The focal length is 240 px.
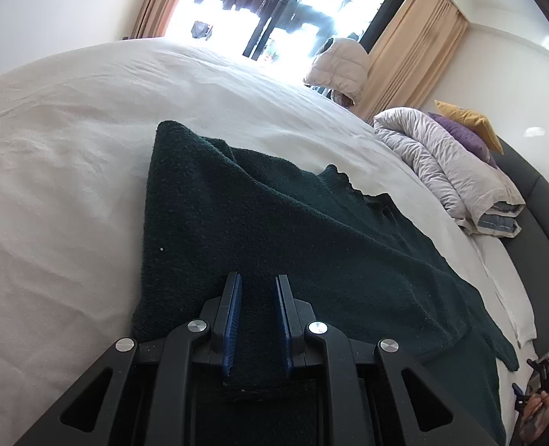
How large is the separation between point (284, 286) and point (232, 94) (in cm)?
32.4

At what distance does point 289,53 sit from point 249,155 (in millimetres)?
3215

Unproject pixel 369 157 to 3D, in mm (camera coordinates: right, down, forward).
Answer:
(222, -151, 511)

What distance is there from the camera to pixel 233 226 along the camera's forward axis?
0.438 ft

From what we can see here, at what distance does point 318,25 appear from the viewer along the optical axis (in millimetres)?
2111

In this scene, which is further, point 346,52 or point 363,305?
point 346,52

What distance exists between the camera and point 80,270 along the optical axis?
2.84 inches

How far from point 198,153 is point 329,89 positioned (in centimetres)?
211.8

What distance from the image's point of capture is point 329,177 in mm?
257

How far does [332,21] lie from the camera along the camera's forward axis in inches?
78.09

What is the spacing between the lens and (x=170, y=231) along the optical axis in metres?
0.11

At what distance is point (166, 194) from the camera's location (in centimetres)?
11.3

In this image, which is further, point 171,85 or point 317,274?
point 171,85

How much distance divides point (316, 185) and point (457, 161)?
948 mm

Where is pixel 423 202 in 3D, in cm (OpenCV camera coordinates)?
(40.1, -5.4, 55.1)

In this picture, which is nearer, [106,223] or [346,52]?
[106,223]

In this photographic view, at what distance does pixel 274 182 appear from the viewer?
19.2cm

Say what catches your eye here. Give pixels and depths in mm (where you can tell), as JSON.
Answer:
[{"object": "headboard", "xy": [532, 219]}, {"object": "bed", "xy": [52, 189]}, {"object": "dark green sweater", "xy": [263, 227], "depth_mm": 146}, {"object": "folded duvet", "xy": [444, 162], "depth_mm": 844}]
